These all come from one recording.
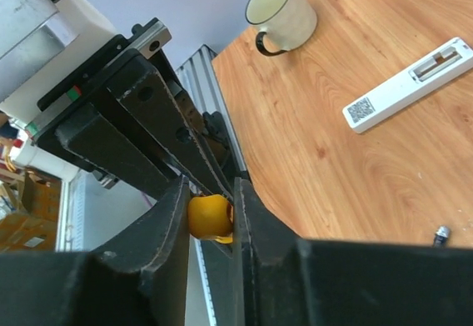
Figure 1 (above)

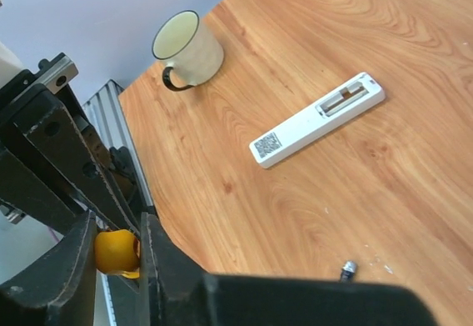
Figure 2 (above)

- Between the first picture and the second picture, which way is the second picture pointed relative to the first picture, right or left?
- Right
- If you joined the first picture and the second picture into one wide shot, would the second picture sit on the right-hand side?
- Yes
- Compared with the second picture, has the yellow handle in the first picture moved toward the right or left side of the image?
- Right
